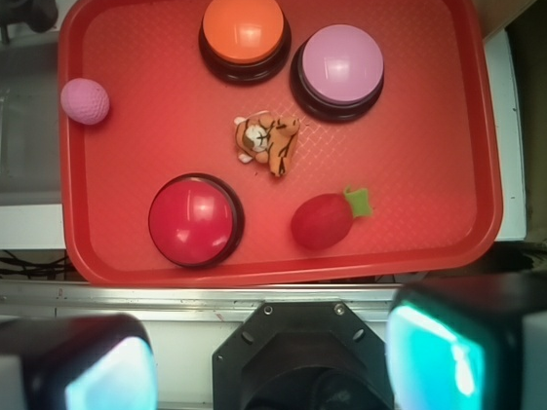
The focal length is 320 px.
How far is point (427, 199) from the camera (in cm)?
30.5
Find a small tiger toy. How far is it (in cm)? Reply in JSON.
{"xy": [266, 142], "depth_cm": 27.5}
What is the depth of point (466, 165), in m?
0.308
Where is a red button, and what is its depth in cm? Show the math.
Position in the image: (195, 220)
Edges: (148, 221), (244, 221)
Size in the image = 244 − 148 = 96 px
Real size ≈ 8.2 cm
Depth = focal length × real size / size in the image = 320 × 8.2 / 96 = 27.3 cm
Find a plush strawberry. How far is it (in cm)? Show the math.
Position in the image: (324, 220)
Edges: (292, 234), (367, 202)
Size in the image = √((367 − 292)² + (234 − 202)²) = 82 px
Real size ≈ 7.1 cm
Depth = focal length × real size / size in the image = 320 × 7.1 / 82 = 27.7 cm
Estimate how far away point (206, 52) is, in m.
0.291
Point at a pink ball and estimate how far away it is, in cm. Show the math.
Position in the image: (84, 101)
Edges: (60, 101), (109, 101)
Size in the image = 109 − 60 = 49 px
Real size ≈ 4.1 cm
Depth = focal length × real size / size in the image = 320 × 4.1 / 49 = 26.8 cm
